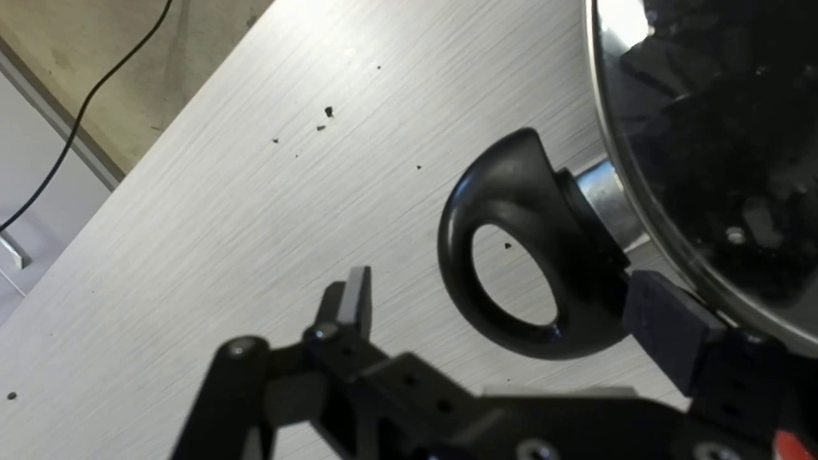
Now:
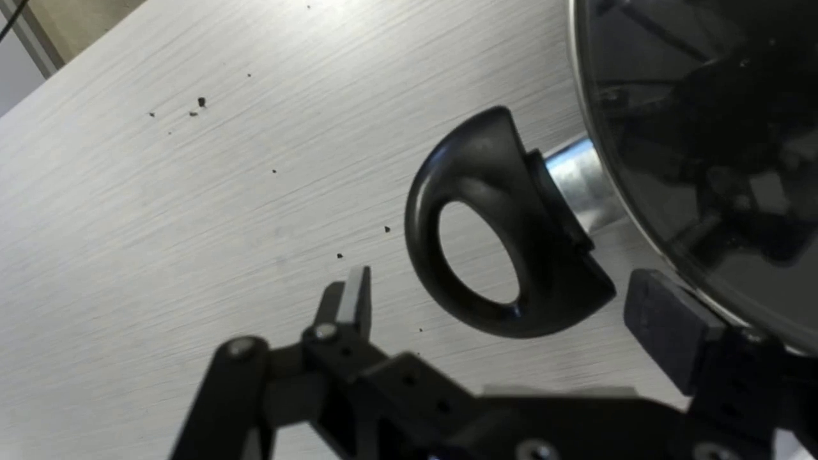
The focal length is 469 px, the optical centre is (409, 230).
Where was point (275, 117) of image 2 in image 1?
[412, 106]
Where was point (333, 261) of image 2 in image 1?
[498, 254]
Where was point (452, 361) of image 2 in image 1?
hidden
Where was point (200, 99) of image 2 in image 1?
[328, 109]
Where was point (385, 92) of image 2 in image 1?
[539, 42]
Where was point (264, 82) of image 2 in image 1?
[396, 71]
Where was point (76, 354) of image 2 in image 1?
hidden
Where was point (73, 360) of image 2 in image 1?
hidden
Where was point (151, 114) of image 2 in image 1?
[274, 140]
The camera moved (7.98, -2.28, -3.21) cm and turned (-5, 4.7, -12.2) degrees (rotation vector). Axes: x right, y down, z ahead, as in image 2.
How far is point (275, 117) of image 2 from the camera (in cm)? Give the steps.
Match in image 1: (412, 106)
Lens distortion: small
Without the rotation = (412, 106) rotated by (5, -4.7, 12.2) degrees = (405, 61)
Parallax in x = 405 - 275 = 130 px
Pixels from centre = 405 - 409 = -4 px
Depth = (focal length * move right - pixels from centre * move ahead) / parallax = (469 * 7.98 - (-4) * (-3.21)) / 130 = (3742.62 - 12.84) / 130 = 3729.78 / 130 = 28.7 cm
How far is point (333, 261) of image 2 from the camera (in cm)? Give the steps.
Match in image 1: (498, 254)
Lens distortion: small
Without the rotation = (498, 254) rotated by (5, -4.7, 12.2) degrees = (456, 227)
Parallax in x = 456 - 333 = 123 px
Pixels from centre = 456 - 409 = 47 px
Depth = (focal length * move right - pixels from centre * move ahead) / parallax = (469 * 7.98 - 47 * (-3.21)) / 123 = (3742.62 - (-150.87)) / 123 = 3893.49 / 123 = 31.7 cm
